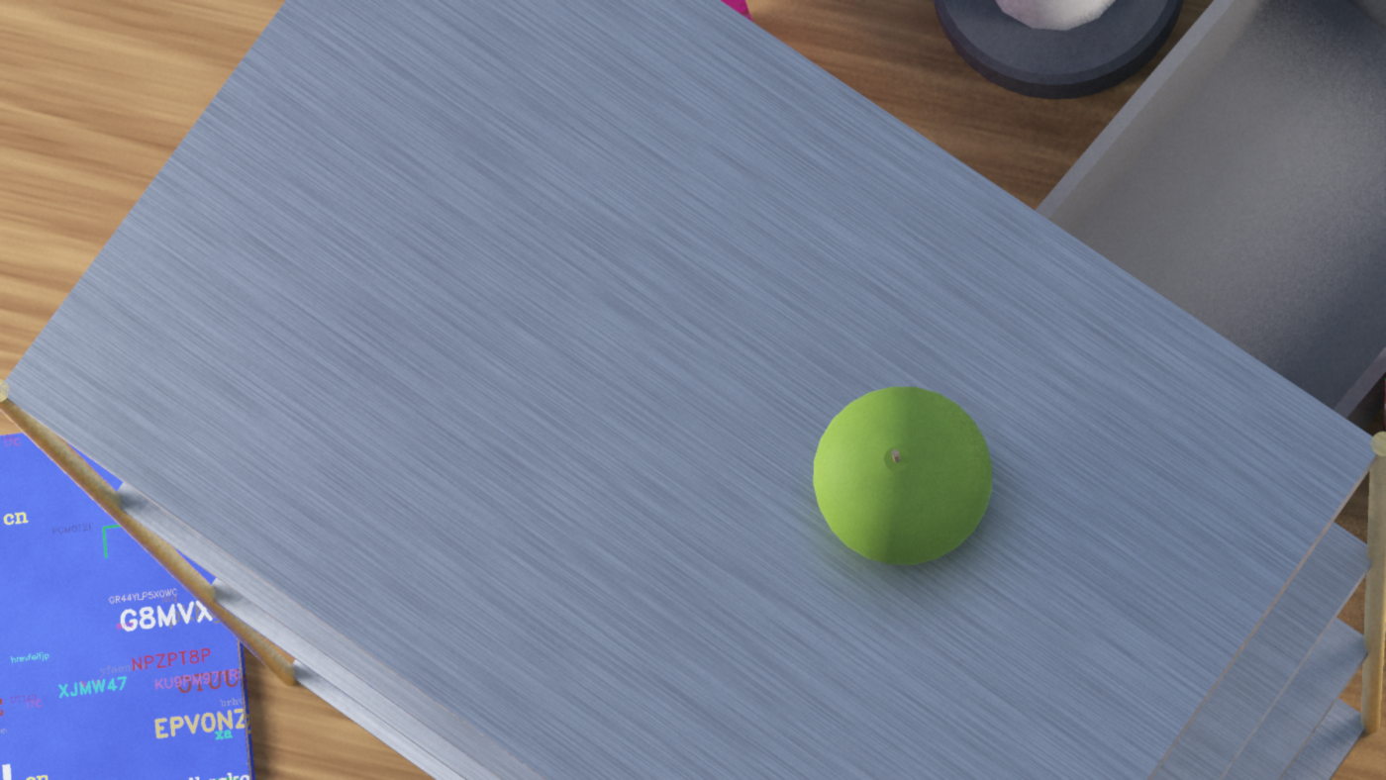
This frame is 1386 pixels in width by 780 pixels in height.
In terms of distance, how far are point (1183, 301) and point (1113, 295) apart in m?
0.658

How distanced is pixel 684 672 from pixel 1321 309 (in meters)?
0.738

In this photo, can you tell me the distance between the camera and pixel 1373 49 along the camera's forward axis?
284.4 cm

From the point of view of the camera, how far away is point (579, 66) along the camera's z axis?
2.213 metres

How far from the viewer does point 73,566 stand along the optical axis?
9.318ft

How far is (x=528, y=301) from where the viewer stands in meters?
2.196

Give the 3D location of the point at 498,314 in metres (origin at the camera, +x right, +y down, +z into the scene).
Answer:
(-0.072, -0.028, 2.196)

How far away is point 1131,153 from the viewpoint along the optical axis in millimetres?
2823

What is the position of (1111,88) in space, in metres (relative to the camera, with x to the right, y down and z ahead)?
(0.200, -0.144, 2.856)

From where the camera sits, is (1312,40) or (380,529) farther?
(1312,40)

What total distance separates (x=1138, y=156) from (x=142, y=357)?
76.8cm

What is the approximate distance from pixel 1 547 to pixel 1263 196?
62.4 cm

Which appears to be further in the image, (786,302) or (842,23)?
(842,23)

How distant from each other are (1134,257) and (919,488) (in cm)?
74.5

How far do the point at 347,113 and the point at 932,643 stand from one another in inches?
11.69

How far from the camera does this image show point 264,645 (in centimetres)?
274.3

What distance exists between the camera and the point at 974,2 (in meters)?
2.836

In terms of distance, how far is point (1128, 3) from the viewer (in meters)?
2.828

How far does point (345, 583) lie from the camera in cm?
218.0

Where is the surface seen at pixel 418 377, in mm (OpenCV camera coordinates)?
(-101, -5, 2194)
